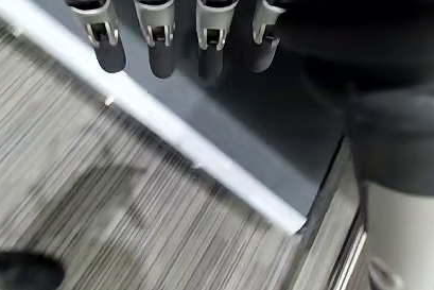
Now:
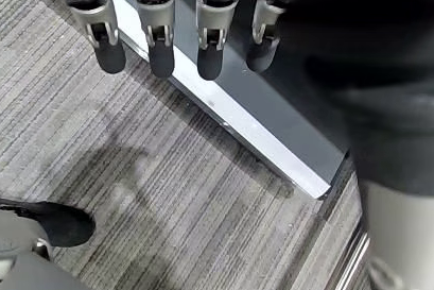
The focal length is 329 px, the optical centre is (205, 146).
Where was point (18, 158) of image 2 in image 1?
out of view
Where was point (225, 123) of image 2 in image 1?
[196, 160]
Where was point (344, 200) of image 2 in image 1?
[325, 230]
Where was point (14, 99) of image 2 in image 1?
out of view
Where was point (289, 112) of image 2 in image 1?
[261, 145]
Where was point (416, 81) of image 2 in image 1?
on the gripper
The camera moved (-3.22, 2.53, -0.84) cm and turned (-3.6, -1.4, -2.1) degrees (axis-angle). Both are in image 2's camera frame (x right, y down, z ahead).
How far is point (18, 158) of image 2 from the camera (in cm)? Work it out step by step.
Match in image 1: out of view, so can't triangulate
Depth ≈ 54.7 cm
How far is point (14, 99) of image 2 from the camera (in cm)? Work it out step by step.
Match in image 1: out of view, so can't triangulate
Depth ≈ 55.0 cm
